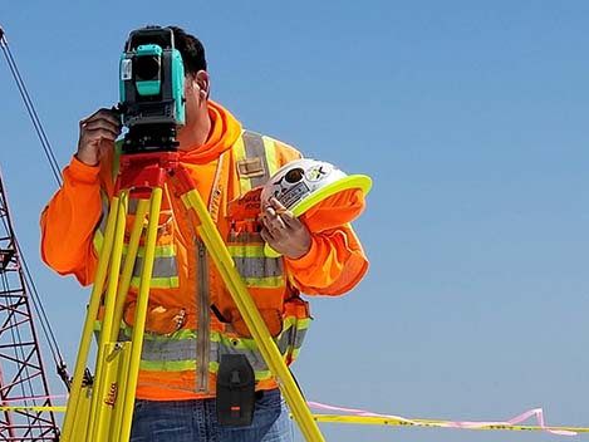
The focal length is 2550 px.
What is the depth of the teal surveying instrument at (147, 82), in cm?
580.6
